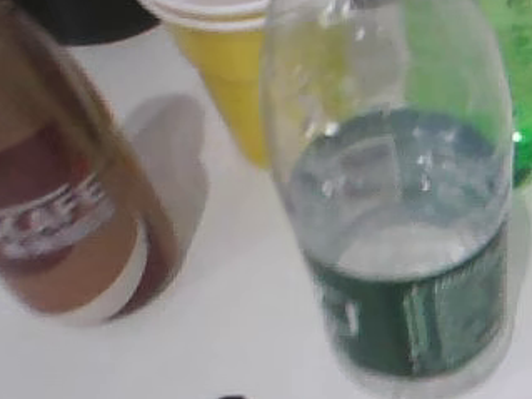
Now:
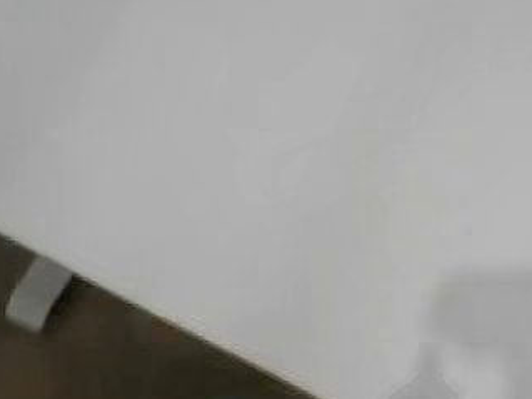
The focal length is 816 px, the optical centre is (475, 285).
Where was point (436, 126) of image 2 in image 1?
out of view
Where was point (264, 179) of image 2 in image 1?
out of view
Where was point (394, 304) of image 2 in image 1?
out of view
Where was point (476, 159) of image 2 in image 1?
out of view
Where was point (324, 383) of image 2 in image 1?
out of view
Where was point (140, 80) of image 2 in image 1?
out of view
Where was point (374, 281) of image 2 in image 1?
out of view
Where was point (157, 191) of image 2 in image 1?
out of view
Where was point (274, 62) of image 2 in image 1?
out of view
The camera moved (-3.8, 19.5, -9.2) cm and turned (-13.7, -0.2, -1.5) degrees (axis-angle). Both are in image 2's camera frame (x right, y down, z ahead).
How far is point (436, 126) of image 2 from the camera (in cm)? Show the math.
Same point in image 1: out of view, so can't triangulate
Estimated depth ≈ 29.5 cm
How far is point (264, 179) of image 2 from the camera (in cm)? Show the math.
Same point in image 1: out of view, so can't triangulate
Estimated depth ≈ 29.5 cm
